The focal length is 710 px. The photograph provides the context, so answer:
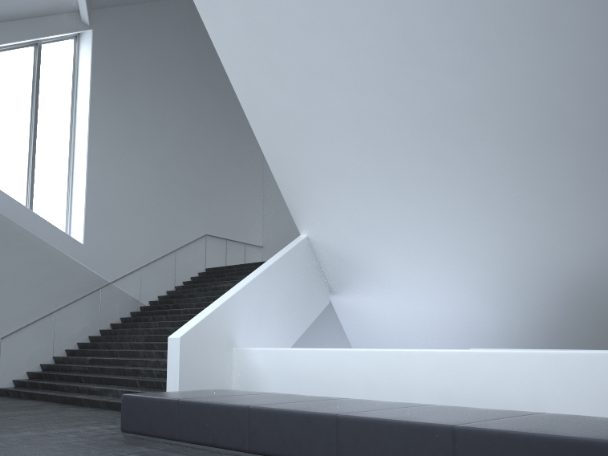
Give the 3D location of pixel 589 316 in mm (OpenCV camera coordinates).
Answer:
(4995, 1549, 12379)

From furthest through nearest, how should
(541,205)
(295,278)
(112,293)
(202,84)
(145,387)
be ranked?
(202,84) > (112,293) > (295,278) > (145,387) > (541,205)

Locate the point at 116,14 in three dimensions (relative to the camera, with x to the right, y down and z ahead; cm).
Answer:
(-528, -600, 2026)

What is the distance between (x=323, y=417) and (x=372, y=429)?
1.77 ft

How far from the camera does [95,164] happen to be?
1907cm

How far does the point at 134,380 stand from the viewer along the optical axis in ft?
43.4

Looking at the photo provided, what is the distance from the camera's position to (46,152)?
18.4 m

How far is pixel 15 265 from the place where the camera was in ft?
54.4

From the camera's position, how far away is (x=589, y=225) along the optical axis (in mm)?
10732

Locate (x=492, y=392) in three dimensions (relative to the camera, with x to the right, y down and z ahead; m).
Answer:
(2.42, 2.11, 9.10)

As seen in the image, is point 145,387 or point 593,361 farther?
point 145,387

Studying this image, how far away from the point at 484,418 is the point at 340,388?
5.48 metres

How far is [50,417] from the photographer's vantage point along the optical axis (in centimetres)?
1109

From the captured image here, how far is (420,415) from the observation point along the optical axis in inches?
232

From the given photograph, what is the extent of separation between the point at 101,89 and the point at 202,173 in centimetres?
474

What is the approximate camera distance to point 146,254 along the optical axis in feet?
67.3

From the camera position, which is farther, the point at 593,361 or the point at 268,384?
the point at 268,384

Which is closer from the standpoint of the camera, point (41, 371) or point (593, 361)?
point (593, 361)

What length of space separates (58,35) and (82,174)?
3.61m

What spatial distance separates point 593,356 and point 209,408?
4470 millimetres

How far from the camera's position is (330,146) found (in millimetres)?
13481

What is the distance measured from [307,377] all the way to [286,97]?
514 cm

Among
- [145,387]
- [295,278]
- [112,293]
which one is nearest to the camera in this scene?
[145,387]
